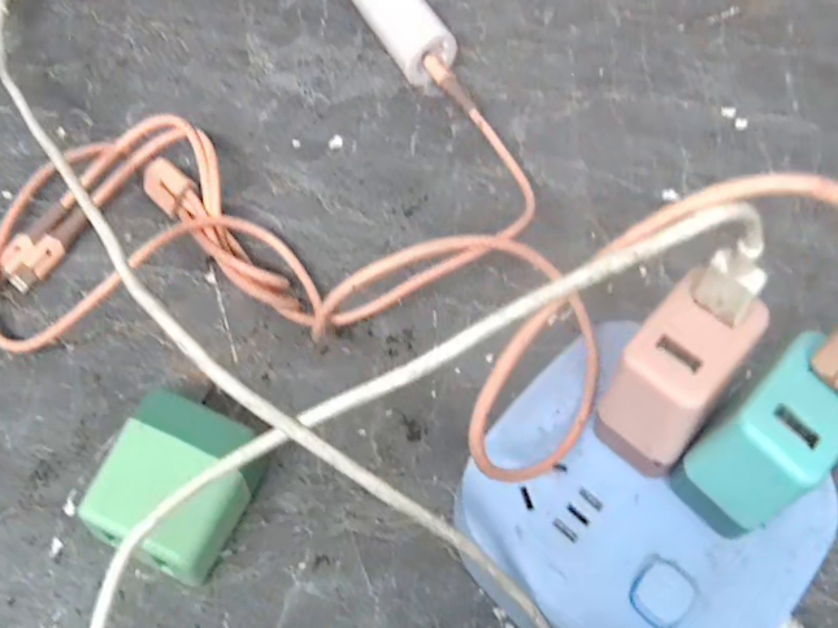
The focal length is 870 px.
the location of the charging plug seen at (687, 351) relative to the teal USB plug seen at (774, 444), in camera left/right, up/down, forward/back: 17 millimetres to the left, 22 millimetres up and 14 millimetres forward
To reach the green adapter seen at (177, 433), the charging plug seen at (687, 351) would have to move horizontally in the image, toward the left.
